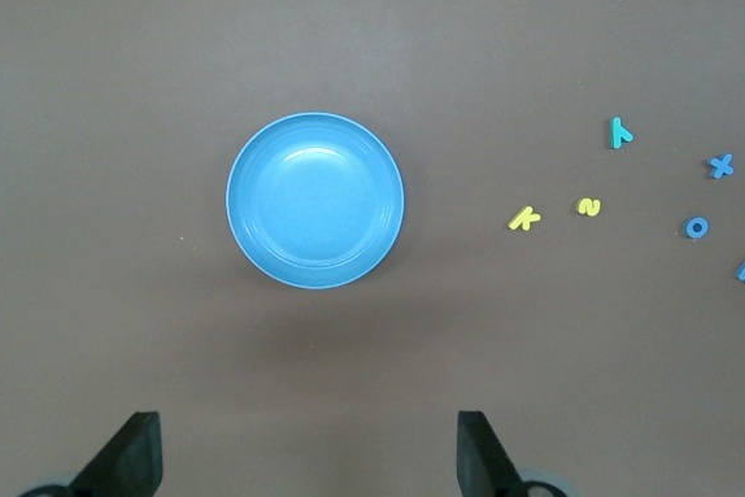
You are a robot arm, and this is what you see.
**Give your best guess for how wide the blue plate @ <316, 201> is. Answer in cm. Leave out the unit.**
20.0

